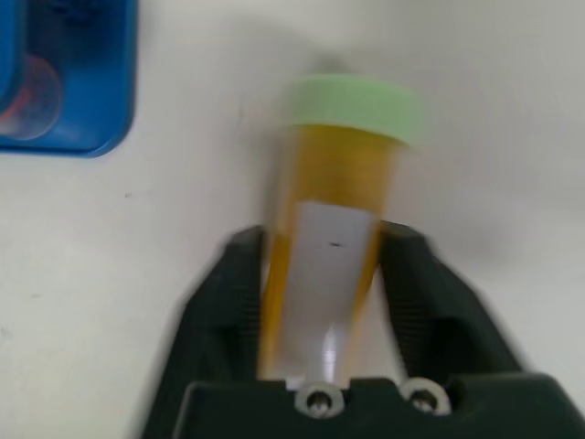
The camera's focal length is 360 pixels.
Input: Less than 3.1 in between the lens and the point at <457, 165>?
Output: No.
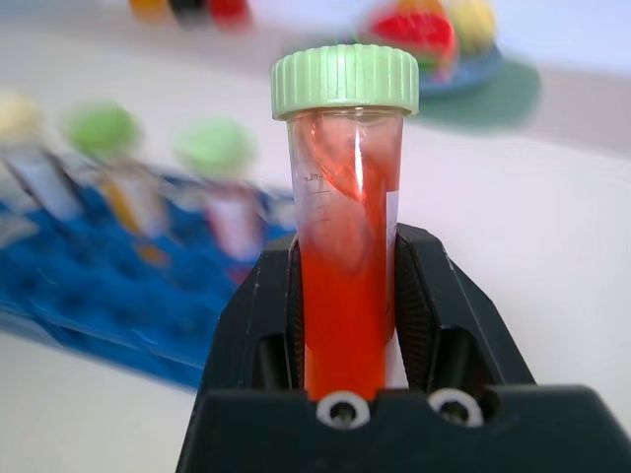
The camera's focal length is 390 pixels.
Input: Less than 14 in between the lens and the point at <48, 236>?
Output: Yes.
